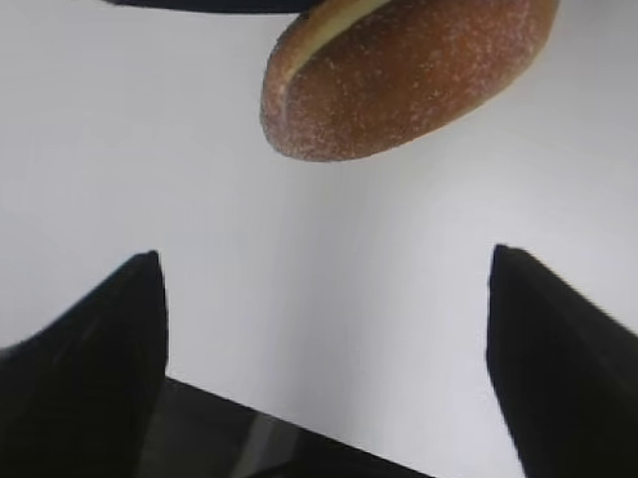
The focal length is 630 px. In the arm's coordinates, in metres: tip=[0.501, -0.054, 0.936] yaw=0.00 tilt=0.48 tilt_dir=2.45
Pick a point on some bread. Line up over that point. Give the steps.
Bread: at (420, 36)
Going straight down, the gripper lands at: (456, 178)
Error right in the image ≈ -0.003 m
Error up in the image ≈ 0.055 m
Image right, in the arm's axes = (cos(yaw), sin(yaw)) = (cos(0.00), sin(0.00)) = (1.000, 0.000)
Image up, in the arm's axes = (-sin(yaw), cos(yaw)) = (0.000, 1.000)
Move = error right × image right + error up × image up = -0.003 × (1.000, 0.000) + 0.055 × (0.000, 1.000) = (-0.003, 0.055) m
Target = tip + move = (0.501, -0.054) + (-0.003, 0.055) = (0.498, 0.001) m
Length of the move = √((-0.003)² + 0.055²) = 0.055 m
Already lined up (within 0.02 m)? 0.055 ≥ 0.02, so no
